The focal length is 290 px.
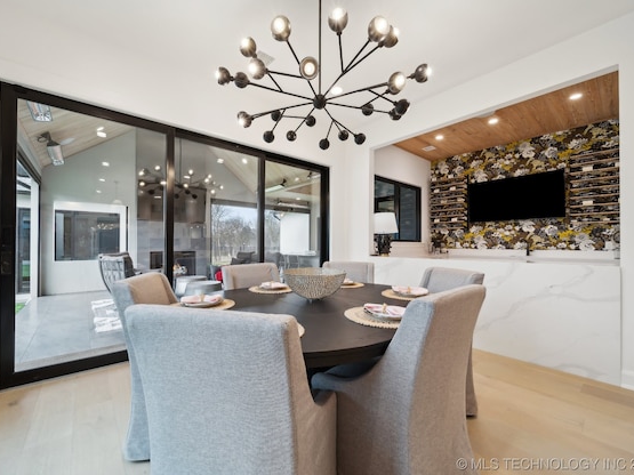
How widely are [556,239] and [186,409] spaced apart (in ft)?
15.8

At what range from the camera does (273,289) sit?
6.51 ft

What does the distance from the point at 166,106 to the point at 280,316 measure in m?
2.73

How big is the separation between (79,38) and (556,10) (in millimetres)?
3603

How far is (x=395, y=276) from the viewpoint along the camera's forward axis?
3638mm

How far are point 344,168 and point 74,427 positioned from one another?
392 centimetres

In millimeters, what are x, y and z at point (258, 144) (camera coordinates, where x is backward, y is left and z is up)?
(-3309, 695, 1095)

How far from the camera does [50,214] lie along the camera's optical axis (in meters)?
2.15

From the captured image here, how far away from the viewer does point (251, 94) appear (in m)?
3.22

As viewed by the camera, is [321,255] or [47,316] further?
[321,255]

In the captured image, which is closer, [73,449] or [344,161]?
[73,449]

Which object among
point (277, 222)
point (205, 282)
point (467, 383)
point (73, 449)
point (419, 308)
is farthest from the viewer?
point (277, 222)

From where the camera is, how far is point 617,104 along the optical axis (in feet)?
10.8

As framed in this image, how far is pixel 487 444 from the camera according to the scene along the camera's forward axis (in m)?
1.58

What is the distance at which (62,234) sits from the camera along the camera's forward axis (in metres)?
2.21

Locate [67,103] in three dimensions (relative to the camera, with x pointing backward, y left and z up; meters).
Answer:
(-2.13, 1.98, 1.06)

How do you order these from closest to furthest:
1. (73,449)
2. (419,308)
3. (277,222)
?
(419,308) < (73,449) < (277,222)

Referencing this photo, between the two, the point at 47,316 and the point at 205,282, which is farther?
the point at 205,282

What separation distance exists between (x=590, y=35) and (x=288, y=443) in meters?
3.48

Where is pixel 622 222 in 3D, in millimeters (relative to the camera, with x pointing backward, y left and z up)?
(-2297, -2258, 118)

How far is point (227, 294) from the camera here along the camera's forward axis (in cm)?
186

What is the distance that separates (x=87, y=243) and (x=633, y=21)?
4568mm

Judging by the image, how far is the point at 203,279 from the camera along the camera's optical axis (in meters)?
3.12
